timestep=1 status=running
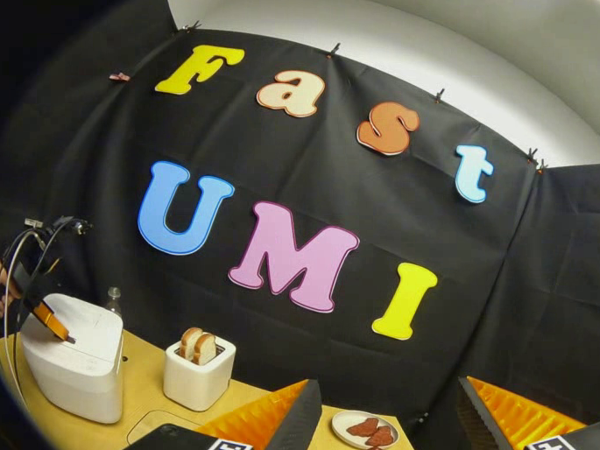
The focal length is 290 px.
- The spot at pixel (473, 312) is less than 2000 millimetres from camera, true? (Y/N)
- Y
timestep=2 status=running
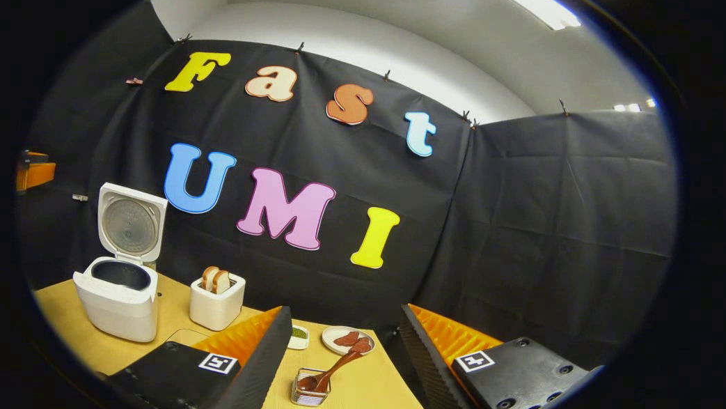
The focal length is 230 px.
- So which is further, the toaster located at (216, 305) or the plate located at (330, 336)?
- the plate
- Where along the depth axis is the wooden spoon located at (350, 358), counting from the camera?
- approx. 396 millimetres
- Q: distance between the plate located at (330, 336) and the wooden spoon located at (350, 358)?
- approx. 324 millimetres
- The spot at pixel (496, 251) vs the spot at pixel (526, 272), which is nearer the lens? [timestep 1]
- the spot at pixel (526, 272)
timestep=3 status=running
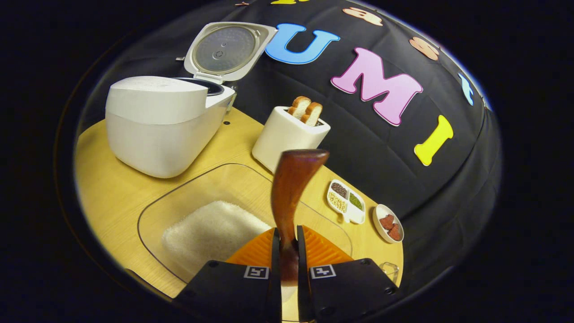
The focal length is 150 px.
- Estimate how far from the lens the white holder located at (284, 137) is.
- approx. 314 millimetres
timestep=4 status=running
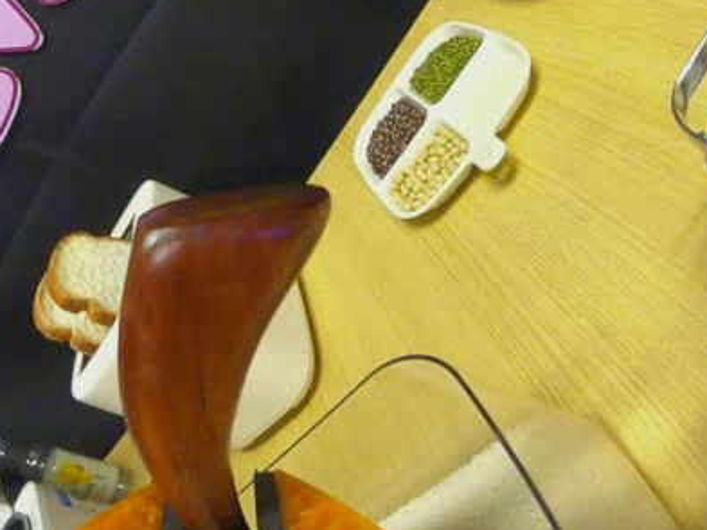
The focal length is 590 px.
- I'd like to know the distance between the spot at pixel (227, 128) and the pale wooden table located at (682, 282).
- approx. 550 millimetres
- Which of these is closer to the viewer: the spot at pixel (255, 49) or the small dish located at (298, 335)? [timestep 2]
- the small dish located at (298, 335)
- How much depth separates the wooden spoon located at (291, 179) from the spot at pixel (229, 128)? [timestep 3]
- approx. 382 millimetres
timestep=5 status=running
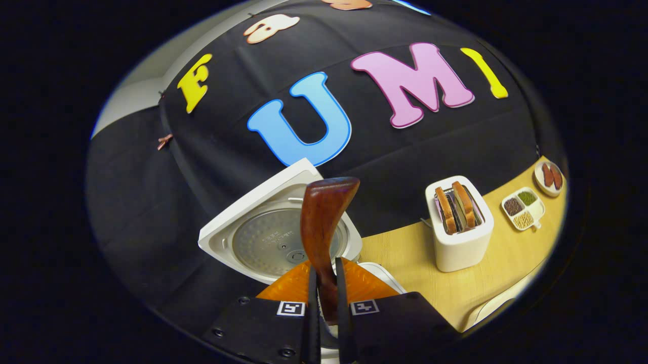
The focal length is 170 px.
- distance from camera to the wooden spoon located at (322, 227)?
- approx. 91 millimetres
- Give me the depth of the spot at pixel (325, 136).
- approx. 511 millimetres
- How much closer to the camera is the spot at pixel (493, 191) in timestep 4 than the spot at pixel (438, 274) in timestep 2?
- 665 millimetres
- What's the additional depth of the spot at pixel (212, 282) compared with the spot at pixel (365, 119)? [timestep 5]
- approx. 71 millimetres
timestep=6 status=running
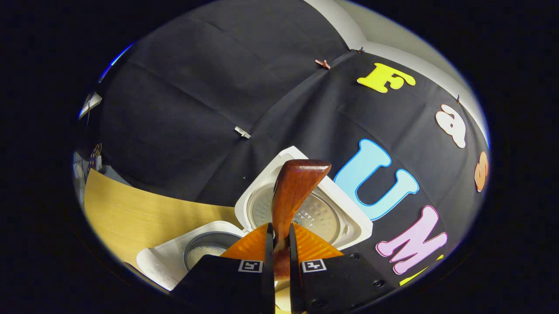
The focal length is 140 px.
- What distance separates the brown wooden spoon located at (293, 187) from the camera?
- approx. 94 millimetres
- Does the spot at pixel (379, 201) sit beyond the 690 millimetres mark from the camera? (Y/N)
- N
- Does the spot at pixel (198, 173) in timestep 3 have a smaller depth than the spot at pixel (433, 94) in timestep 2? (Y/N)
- Y
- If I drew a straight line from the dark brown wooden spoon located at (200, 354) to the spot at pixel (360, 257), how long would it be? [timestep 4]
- approx. 389 millimetres
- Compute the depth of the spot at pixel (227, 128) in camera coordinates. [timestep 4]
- approx. 650 millimetres
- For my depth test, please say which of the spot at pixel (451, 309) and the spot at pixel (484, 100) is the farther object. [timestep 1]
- the spot at pixel (484, 100)
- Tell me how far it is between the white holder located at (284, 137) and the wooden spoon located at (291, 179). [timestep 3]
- approx. 242 millimetres
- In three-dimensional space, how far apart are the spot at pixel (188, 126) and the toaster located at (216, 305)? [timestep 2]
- approx. 884 millimetres
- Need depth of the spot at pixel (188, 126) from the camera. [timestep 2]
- approx. 736 millimetres
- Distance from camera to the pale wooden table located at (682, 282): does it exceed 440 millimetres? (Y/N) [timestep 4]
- N
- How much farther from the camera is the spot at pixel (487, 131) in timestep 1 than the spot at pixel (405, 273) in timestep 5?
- 708 millimetres
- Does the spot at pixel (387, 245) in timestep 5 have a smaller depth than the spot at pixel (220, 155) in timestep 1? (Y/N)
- Y
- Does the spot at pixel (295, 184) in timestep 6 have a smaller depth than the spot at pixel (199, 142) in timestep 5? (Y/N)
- Y
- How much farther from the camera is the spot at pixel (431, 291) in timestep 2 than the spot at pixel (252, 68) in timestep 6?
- 297 millimetres
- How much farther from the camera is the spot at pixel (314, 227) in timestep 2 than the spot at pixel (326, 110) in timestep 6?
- 244 millimetres
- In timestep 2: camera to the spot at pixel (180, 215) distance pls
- approx. 737 millimetres
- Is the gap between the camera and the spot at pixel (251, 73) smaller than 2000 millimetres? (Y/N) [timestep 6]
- Y
